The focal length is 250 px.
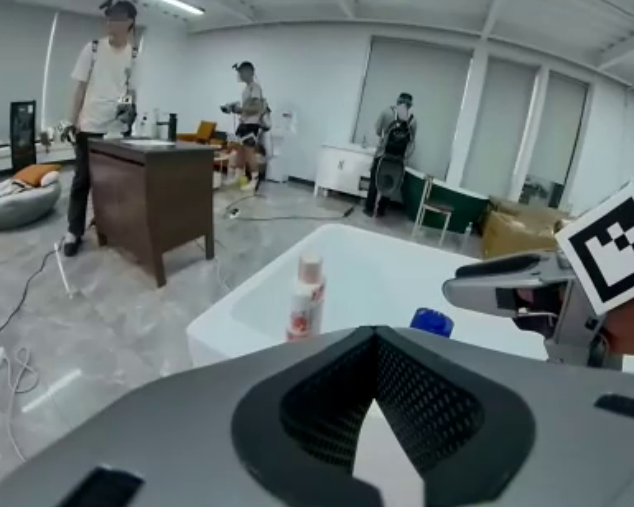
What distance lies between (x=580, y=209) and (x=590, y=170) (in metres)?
0.61

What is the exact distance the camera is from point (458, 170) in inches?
118.68

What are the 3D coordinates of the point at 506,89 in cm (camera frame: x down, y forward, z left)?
(-220.0, 228.9, -256.7)

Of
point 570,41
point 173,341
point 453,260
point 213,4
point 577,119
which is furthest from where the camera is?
point 213,4

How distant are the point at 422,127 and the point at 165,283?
11.515 ft

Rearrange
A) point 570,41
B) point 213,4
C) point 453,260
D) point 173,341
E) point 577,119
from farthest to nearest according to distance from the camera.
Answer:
point 213,4 → point 577,119 → point 570,41 → point 173,341 → point 453,260

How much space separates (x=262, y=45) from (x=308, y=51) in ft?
3.12

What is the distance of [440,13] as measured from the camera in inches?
80.08

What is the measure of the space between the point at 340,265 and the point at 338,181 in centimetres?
258.1

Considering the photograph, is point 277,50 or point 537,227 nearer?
point 537,227

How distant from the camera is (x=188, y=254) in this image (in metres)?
1.76

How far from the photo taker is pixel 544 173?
2.48m

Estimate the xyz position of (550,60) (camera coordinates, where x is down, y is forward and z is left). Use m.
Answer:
(-2.513, 1.743, -3.090)

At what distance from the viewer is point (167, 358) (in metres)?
1.03

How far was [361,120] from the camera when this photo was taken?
3.38 meters

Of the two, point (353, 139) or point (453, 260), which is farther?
point (353, 139)

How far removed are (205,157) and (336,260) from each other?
1.02 metres

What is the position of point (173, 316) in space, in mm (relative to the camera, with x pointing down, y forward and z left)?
(337, 1242, 727)

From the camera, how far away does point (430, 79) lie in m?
2.70

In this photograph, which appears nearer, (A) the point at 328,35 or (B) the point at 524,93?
(B) the point at 524,93

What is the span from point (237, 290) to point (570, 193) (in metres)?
4.16

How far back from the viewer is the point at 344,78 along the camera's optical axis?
124.43 inches

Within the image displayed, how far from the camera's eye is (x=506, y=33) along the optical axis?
1.78 metres
